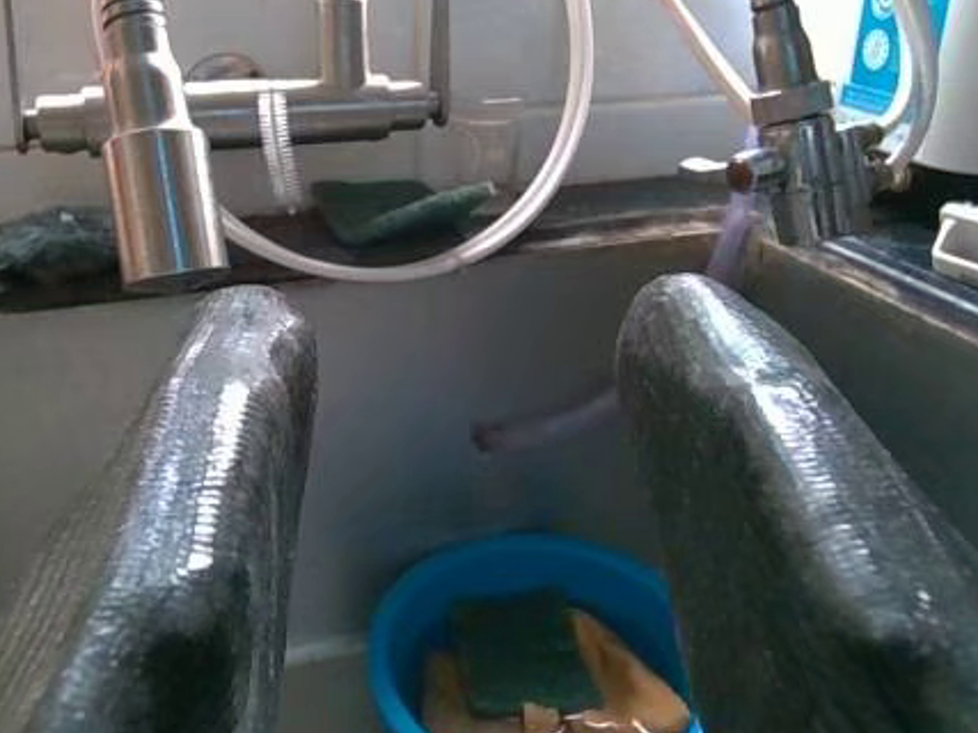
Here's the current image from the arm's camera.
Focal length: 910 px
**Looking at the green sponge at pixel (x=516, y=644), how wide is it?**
Probably around 2.3 inches.

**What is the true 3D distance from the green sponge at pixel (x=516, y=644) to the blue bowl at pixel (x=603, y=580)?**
Estimated: 2.2 inches.

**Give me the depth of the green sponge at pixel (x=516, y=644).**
It's 17.6 inches away.

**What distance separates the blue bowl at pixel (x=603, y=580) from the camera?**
It's roughly 18.3 inches from the lens.

